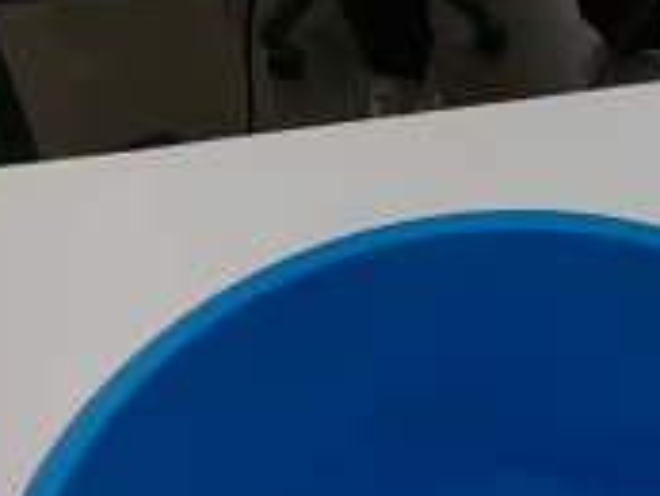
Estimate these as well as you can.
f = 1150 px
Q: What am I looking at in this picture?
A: It's a close view of part of a blue, bowl-like object on a white tabletop, with a dark floor area behind it.
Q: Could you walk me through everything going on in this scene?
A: A large, round blue object with a lighter blue rim, probably a bowl, fills the lower part of the view and sits on a plain white surface. Beyond the edge of that surface is a dim floor, with what look like the wheels of an office chair and a dark cable hanging down.
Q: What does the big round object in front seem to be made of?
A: It looks like smooth plastic.
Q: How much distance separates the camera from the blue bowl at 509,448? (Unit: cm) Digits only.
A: 28.9
